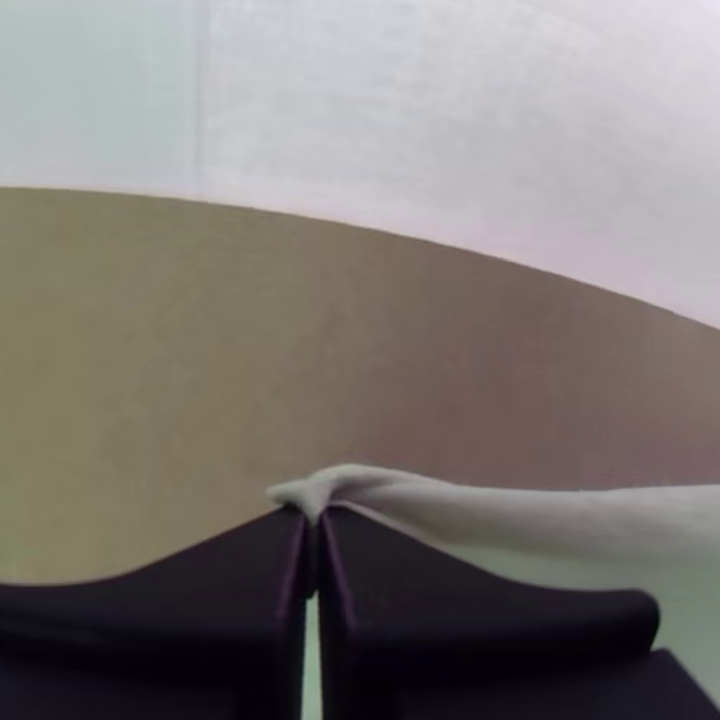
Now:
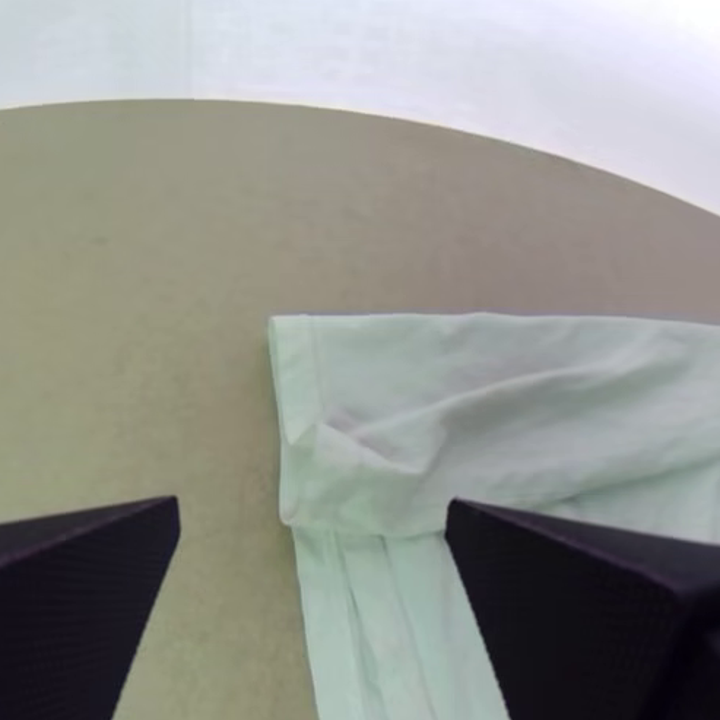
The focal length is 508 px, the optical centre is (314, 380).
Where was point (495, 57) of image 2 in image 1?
[680, 181]
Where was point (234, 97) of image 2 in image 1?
[253, 195]
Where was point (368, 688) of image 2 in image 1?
out of view
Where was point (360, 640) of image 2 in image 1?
out of view
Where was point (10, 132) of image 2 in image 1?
out of view
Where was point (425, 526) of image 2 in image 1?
out of view
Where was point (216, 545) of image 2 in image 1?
out of view
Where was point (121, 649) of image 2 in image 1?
on the gripper
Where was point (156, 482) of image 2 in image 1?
out of view
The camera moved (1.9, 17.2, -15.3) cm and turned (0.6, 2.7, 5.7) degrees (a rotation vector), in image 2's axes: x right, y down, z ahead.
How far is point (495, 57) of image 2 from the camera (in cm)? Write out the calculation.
In image 1: (680, 181)
Lens distortion: too large to triangulate
Estimated depth ≈ 38.5 cm
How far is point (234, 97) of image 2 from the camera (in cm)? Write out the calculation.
In image 1: (253, 195)
Lens distortion: too large to triangulate
Estimated depth ≈ 42.0 cm
